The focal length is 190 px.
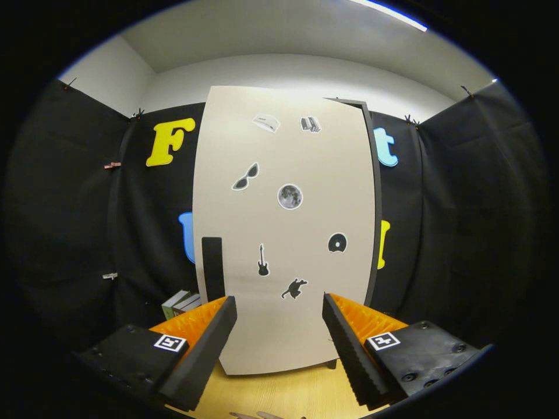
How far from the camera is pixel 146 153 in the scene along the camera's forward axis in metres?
0.746

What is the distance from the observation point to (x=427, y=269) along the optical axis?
2.456 feet

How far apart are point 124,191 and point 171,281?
0.569 metres

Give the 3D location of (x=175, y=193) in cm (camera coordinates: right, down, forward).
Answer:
(-45.0, -8.4, 74.1)

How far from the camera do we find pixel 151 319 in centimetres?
69.3

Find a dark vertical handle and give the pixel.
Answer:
(212, 267)

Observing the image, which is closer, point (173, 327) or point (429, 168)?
point (173, 327)

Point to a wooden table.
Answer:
(280, 390)

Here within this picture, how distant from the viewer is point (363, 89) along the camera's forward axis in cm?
87.2

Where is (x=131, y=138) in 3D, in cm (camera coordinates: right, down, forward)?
(-81.1, -46.0, 74.6)

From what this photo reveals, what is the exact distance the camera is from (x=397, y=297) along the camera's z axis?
2.686 ft

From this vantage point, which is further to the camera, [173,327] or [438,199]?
[438,199]

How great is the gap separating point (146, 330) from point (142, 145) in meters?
1.040

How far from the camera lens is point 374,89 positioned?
2.854 ft

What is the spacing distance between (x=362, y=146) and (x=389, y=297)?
959 millimetres

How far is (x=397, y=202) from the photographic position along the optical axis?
83.9 cm

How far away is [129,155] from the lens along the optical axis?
74.2 centimetres

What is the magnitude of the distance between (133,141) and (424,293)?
1.854 metres

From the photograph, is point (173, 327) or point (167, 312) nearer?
point (173, 327)
